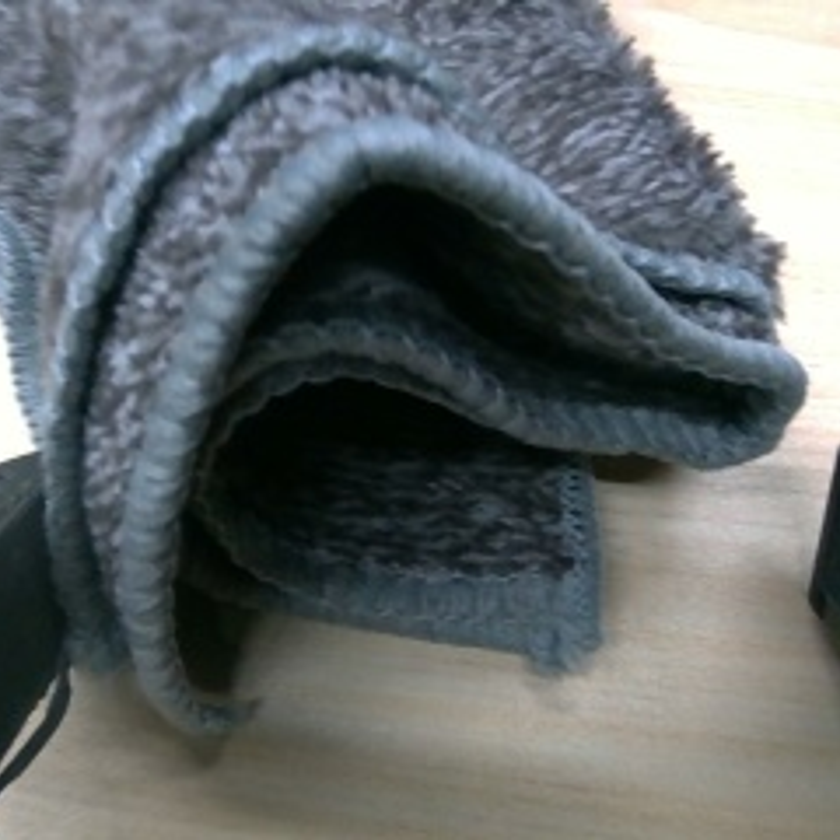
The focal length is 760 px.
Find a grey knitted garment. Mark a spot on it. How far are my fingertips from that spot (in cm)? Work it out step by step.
Where the fingertips would meet: at (444, 464), depth ≈ 11.2 cm
Grey knitted garment: at (372, 253), depth ≈ 6.5 cm
Forward = object depth - fingertip depth = 6.5 - 11.2 = -4.7 cm
Right of the fingertips ≈ -1.0 cm
Down from the fingertips ≈ -2.1 cm
Total distance = √(forward² + right² + down²) = √((-4.7)² + (-1.0)² + (-2.1)²) = 5.2 cm
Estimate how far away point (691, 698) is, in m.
0.092
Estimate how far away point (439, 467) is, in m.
0.089
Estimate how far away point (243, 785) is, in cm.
8.9
